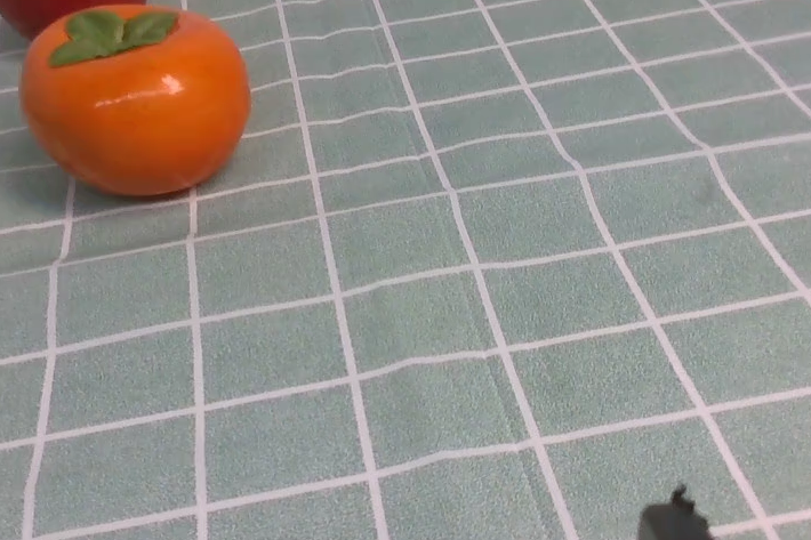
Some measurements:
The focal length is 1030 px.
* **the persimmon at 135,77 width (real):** 3 in
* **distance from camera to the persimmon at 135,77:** 14 in
